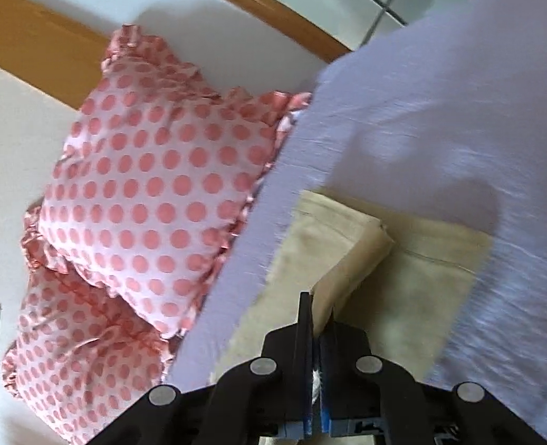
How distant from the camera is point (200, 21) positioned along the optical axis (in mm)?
590

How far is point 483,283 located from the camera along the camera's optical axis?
101 millimetres

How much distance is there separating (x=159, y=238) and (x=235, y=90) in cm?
28.5

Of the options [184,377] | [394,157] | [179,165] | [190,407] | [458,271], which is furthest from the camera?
[179,165]

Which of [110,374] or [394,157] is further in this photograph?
[110,374]

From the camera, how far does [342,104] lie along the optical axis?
0.327 m

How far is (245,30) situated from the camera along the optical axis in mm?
618

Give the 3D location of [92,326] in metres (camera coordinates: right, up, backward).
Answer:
(-0.382, -0.212, -0.574)

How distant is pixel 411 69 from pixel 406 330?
0.663 feet

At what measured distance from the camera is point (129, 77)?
480mm

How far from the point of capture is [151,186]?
444mm

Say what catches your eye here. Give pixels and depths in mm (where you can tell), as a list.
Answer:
- lilac sheet (527, 167): 100 mm
- pant leg (341, 256)

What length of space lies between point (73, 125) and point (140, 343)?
0.424 m

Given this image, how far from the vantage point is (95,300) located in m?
0.599

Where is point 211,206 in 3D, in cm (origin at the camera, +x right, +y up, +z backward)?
(-8.6, 2.3, -44.8)

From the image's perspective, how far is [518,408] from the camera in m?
0.066

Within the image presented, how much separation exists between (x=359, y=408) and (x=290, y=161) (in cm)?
34.7

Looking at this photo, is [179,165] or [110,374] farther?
[110,374]
